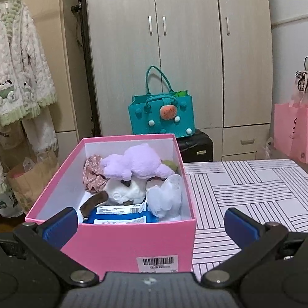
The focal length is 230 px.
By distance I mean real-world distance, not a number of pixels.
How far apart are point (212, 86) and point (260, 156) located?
53.9 cm

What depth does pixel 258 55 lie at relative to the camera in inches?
45.59

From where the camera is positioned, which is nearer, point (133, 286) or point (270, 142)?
point (133, 286)

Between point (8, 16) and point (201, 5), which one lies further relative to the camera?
point (201, 5)

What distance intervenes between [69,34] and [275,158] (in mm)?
1428

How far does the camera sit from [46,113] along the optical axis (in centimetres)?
120.1

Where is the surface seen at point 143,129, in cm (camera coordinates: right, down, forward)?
(-4.7, -11.5, 106.3)

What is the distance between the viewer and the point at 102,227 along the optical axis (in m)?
0.23

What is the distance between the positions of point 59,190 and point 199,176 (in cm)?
32.0

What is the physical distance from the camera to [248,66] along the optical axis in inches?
46.46

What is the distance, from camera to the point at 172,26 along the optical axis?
41.64 inches

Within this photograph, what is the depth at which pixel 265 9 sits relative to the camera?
3.427 ft

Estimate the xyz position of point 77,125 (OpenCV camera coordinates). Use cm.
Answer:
(-45.7, -17.4, 132.7)

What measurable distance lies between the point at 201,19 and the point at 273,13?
1.669ft

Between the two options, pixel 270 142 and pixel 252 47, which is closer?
pixel 252 47

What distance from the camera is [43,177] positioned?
1111mm

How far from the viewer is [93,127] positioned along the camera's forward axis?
4.901 ft
